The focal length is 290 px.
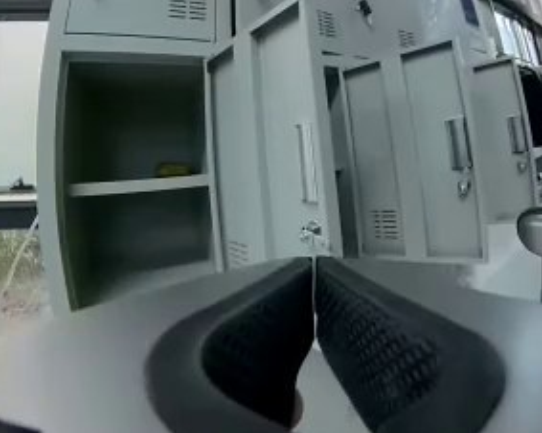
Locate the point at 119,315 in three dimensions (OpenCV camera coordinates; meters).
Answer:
(-0.041, 0.028, 0.080)

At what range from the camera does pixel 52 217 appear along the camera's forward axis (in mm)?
411

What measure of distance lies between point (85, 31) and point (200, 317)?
1.709ft

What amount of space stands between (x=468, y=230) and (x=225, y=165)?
0.447 metres

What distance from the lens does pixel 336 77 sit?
590mm

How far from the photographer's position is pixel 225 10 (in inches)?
17.86

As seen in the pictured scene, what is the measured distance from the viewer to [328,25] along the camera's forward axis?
1.755 feet

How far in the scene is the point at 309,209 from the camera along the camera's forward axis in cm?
33.9

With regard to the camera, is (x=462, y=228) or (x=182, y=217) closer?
(x=462, y=228)

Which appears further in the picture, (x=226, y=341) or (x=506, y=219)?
(x=506, y=219)

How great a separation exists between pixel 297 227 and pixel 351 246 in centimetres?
34.5

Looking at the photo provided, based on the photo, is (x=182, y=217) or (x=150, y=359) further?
(x=182, y=217)

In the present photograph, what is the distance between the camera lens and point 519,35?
8.086ft

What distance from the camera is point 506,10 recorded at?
7.601 feet

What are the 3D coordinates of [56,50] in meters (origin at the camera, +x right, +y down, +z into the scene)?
(-0.358, -0.233, 0.367)

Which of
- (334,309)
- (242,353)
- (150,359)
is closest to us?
(150,359)

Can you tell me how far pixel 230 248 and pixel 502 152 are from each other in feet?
2.191

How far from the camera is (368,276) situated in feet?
0.330

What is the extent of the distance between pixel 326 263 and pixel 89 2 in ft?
1.819

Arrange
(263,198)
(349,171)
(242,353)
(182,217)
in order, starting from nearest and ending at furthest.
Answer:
(242,353), (263,198), (349,171), (182,217)

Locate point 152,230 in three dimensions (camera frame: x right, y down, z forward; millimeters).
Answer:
(-331, 50, 828)

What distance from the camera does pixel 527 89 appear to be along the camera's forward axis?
1.538 m

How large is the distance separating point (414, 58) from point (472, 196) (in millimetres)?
286
